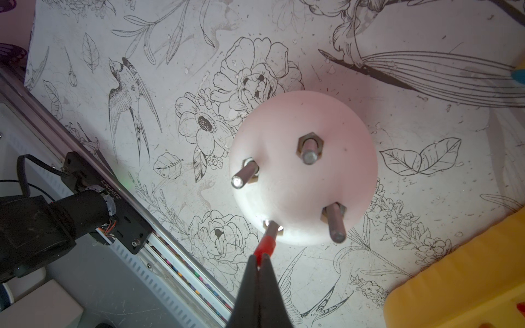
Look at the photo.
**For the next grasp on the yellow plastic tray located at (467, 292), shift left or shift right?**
right

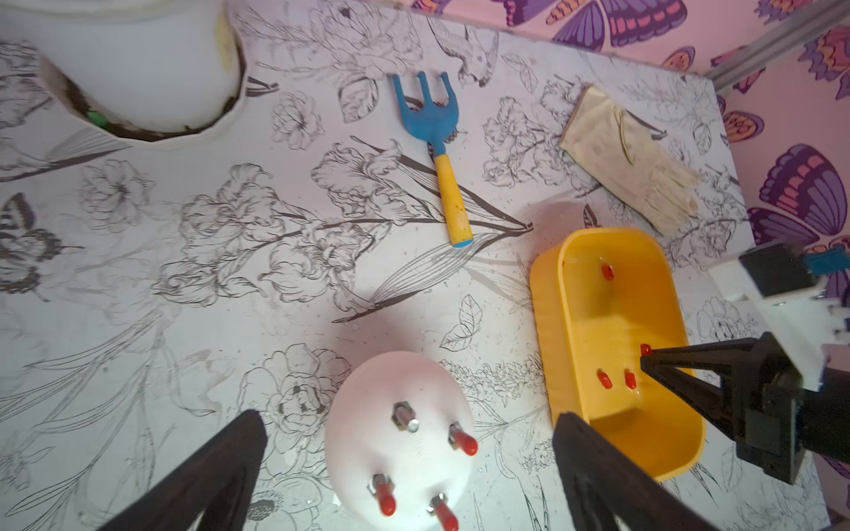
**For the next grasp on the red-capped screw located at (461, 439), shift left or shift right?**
right

